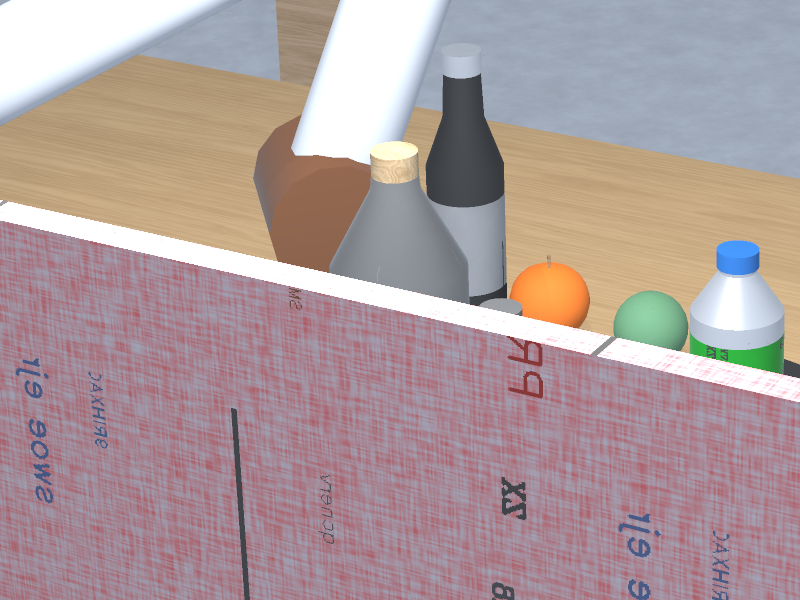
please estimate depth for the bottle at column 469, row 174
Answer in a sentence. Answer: The z-distance from the camera to the bottle at column 469, row 174 is 7.3 feet.
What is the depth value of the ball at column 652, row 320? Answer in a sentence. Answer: The z-distance from the camera to the ball at column 652, row 320 is 7.2 feet.
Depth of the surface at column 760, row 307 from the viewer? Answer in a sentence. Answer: The picture puts the surface at column 760, row 307 at a depth of 6.7 feet.
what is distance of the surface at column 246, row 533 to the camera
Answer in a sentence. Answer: From where the picture was taken, the surface at column 246, row 533 is about 4.7 feet away.
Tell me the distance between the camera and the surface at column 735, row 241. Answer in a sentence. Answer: Along the camera's viewing axis, the surface at column 735, row 241 is 6.7 feet out.
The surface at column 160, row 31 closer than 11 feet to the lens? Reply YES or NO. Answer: YES
